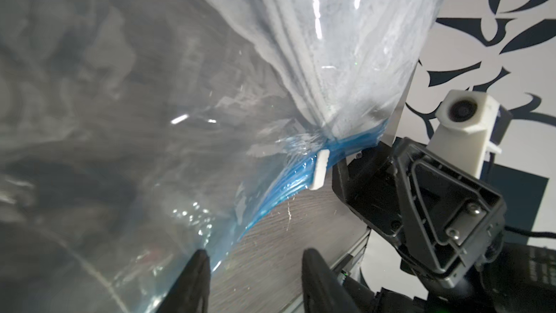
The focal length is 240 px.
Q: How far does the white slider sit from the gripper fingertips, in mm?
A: 103
